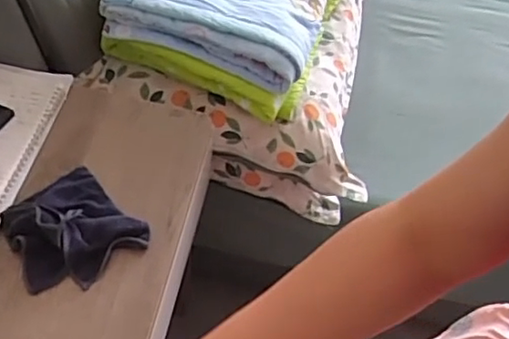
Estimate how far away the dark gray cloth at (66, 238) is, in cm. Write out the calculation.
Edge pixels: (28, 291), (146, 222)
True size ≈ 16.4 cm
Size in the image = √((146 - 28)² + (291 - 222)²) = 137 px
Focal length ≈ 590 px
Distance = focal length · true size / size in the image = 590 · 16.4 / 137 = 70.6 cm
